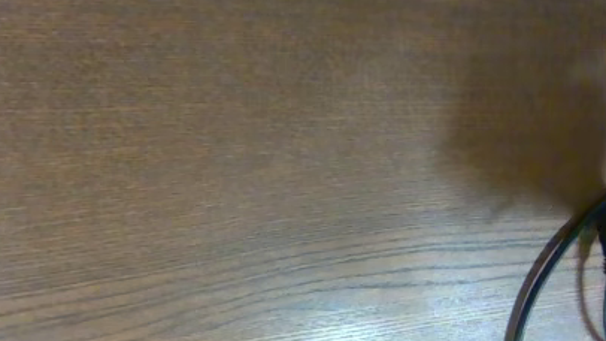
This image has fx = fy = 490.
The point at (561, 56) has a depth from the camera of 318 millimeters.
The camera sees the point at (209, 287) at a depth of 246 millimeters.
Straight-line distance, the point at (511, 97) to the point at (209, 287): 209 millimeters.
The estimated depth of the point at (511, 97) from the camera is 307 millimeters.
